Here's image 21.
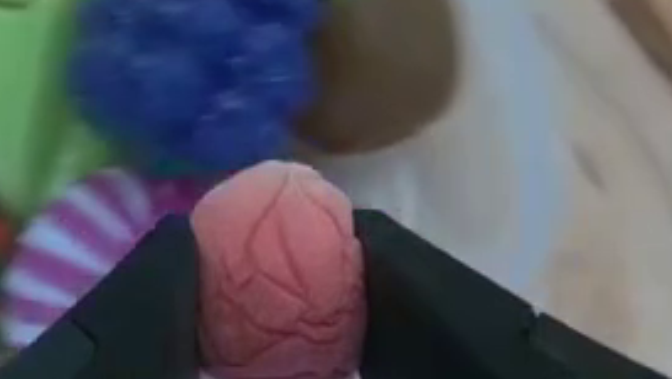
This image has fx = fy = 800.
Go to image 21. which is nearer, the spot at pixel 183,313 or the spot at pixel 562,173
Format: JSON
{"result": "spot at pixel 183,313"}
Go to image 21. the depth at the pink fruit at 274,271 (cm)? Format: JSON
{"result_cm": 9.2}
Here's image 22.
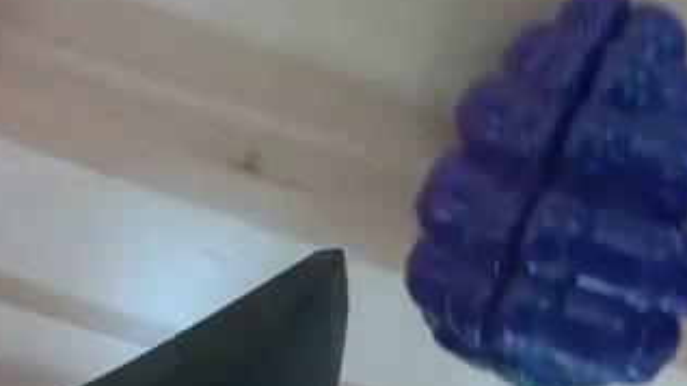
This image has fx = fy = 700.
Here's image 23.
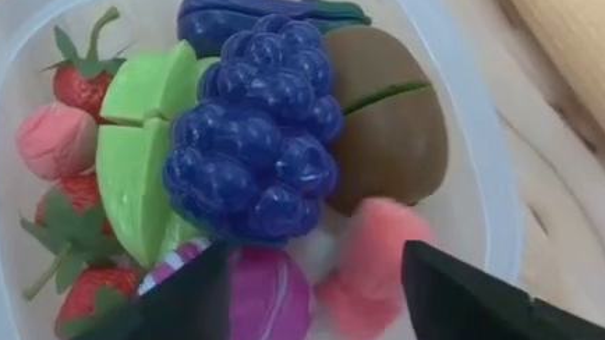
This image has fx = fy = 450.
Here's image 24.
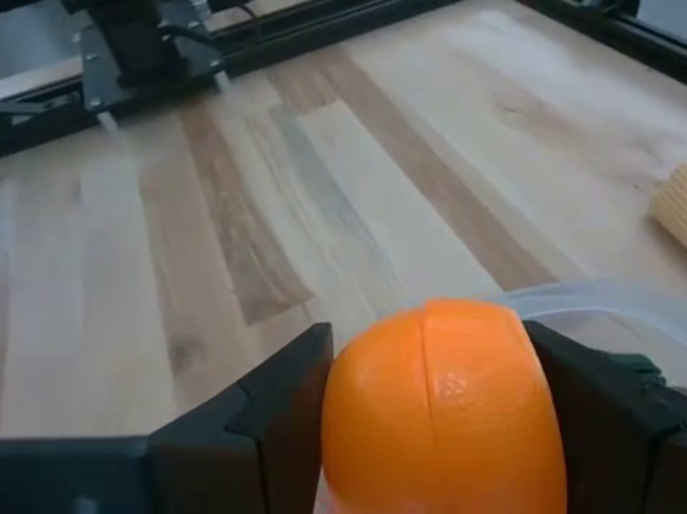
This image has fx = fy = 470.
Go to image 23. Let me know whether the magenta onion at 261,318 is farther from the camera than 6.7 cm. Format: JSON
{"result": true}
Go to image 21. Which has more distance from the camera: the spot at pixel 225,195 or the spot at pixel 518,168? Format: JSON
{"result": "spot at pixel 518,168"}
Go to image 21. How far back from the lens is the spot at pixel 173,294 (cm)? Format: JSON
{"result_cm": 8.0}
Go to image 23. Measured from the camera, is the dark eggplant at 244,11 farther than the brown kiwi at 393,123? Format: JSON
{"result": true}
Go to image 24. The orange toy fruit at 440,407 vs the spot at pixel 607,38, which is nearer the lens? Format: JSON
{"result": "orange toy fruit at 440,407"}
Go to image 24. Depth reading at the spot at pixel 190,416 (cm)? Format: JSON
{"result_cm": 6.6}
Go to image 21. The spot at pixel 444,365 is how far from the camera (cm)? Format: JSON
{"result_cm": 7.6}
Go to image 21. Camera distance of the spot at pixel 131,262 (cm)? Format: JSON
{"result_cm": 8.7}
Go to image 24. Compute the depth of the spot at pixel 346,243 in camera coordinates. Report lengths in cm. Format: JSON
{"result_cm": 28.7}
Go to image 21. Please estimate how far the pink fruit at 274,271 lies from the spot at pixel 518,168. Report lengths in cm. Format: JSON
{"result_cm": 14.9}
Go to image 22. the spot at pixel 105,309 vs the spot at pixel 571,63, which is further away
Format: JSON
{"result": "spot at pixel 105,309"}
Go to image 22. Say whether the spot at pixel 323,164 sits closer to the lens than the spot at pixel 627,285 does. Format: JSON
{"result": false}
